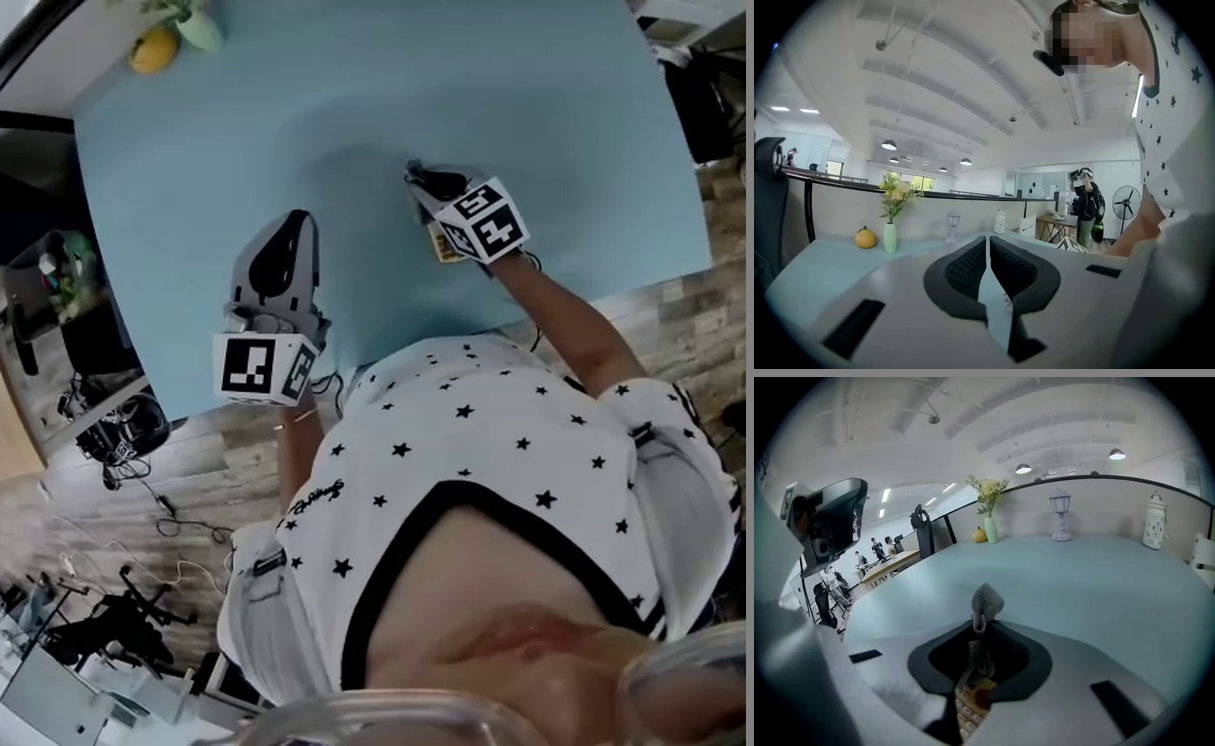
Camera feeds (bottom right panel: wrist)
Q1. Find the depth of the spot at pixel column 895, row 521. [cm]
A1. Approx. 327.1 cm.

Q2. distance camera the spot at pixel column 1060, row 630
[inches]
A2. Approx. 4.0 in.

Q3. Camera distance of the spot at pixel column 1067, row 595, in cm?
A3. Approx. 14.4 cm.

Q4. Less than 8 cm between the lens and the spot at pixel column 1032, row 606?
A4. No.

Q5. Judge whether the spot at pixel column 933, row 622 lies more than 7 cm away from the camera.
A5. Yes.

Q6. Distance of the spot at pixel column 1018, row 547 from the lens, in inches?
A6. Approx. 14.6 in.

